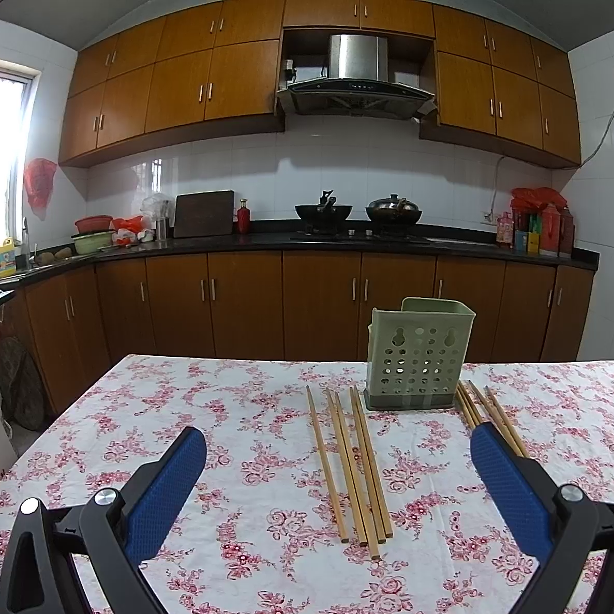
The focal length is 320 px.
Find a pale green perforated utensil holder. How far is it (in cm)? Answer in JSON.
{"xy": [419, 355], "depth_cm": 39.9}
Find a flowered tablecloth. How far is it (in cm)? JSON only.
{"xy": [216, 414], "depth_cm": 39.7}
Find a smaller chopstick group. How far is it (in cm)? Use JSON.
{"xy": [487, 414], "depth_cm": 41.6}
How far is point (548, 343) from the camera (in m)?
1.693
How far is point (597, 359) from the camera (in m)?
1.551
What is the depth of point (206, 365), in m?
0.519
